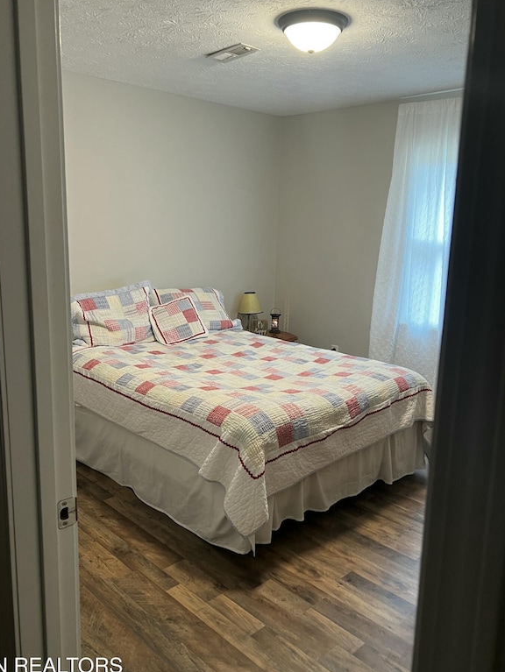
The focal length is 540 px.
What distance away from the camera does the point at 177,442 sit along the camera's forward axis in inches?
103

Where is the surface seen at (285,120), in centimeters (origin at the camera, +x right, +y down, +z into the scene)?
(30, -200, 499)

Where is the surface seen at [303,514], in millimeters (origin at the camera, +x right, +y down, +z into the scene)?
(254, 886, 2702)

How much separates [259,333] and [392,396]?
2.02 metres

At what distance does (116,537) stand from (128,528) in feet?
0.29

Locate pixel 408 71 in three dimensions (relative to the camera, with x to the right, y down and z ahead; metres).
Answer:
(0.97, -1.65, 3.35)

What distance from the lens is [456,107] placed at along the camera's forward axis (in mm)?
3753

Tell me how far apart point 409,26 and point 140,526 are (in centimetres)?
277

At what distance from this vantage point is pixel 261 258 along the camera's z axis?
515 centimetres

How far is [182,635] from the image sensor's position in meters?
2.01

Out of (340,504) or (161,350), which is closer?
(340,504)

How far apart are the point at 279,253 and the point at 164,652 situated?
3867 mm

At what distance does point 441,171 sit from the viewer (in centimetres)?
389

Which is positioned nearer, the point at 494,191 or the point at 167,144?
the point at 494,191

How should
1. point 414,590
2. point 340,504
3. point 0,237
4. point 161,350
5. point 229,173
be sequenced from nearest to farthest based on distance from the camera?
point 0,237 → point 414,590 → point 340,504 → point 161,350 → point 229,173

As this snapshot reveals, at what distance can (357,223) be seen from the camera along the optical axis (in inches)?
179

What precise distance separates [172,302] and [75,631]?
10.0 ft

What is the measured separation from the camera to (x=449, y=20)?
249 centimetres

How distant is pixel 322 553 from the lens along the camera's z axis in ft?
8.31

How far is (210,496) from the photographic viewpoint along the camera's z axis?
2.50 metres

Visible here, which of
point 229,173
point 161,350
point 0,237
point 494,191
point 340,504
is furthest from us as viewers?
point 229,173

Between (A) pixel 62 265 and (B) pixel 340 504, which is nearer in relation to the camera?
(A) pixel 62 265

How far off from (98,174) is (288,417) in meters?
2.42
